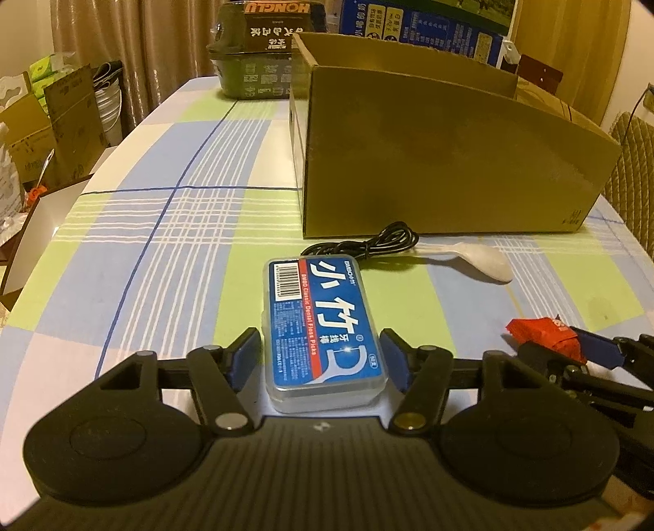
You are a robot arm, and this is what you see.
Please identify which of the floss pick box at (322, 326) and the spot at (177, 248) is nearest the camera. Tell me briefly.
the floss pick box at (322, 326)
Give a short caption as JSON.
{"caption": "A gripper over a checked table with a small blue-labelled case, a cable and a cardboard box"}
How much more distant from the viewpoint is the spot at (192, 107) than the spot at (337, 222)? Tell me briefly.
By about 21.3 cm.
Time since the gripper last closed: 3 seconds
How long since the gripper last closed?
The gripper last closed 3 seconds ago.
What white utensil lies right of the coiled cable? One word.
Spoon
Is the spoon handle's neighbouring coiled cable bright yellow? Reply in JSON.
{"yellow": false, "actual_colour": "black"}
